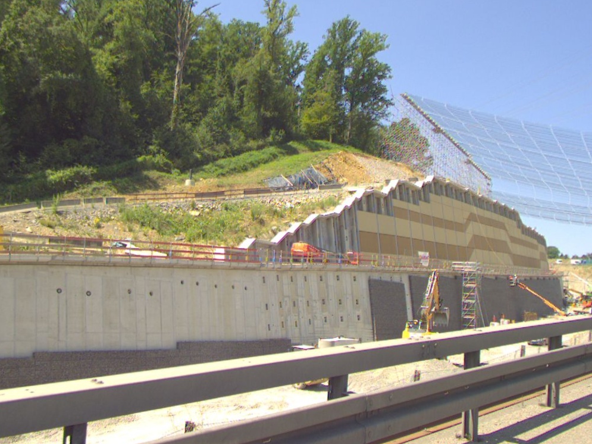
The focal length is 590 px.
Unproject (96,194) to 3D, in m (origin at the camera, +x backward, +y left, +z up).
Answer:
(-66.28, 22.99, 3.18)

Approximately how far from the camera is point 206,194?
64.8m

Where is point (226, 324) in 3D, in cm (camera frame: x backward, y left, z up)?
(-4447, 527, -750)

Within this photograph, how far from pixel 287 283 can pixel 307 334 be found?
534cm

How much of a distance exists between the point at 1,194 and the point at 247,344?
108 ft

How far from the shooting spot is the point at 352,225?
71.2m

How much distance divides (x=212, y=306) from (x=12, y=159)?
3995 centimetres

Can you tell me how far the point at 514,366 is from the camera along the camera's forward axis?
2233cm

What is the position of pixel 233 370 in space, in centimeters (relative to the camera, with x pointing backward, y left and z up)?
(-4325, 461, -1063)

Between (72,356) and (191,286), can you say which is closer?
(72,356)

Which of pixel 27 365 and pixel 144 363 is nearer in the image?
pixel 27 365

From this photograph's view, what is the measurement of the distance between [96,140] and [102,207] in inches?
817

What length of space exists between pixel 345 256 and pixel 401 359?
17.4 meters

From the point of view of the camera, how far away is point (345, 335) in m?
54.8

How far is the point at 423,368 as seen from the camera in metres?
43.1

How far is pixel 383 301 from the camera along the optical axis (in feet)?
211

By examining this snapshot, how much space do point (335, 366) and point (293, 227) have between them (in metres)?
20.0

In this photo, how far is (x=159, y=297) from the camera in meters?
39.7

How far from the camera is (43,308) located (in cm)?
3262

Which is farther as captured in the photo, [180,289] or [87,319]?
[180,289]

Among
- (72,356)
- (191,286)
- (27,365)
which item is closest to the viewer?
(27,365)

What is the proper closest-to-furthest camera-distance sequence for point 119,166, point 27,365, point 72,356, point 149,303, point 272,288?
point 27,365
point 72,356
point 149,303
point 272,288
point 119,166

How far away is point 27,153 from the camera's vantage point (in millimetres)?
73730
